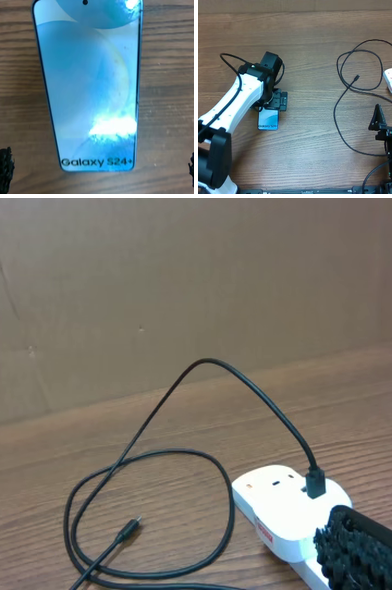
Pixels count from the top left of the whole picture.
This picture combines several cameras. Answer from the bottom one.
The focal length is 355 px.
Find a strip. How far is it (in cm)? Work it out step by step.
Location: (279, 503)
Edges: (268, 548), (335, 482)
Apparent size = sqrt((335 - 268)^2 + (548 - 482)^2) = 94 px
True size ≈ 7.1 cm
Distance = focal length * true size / apparent size = 355 * 7.1 / 94 = 26.8 cm
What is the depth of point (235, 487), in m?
0.335
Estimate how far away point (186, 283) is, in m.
0.580
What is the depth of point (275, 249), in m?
0.569
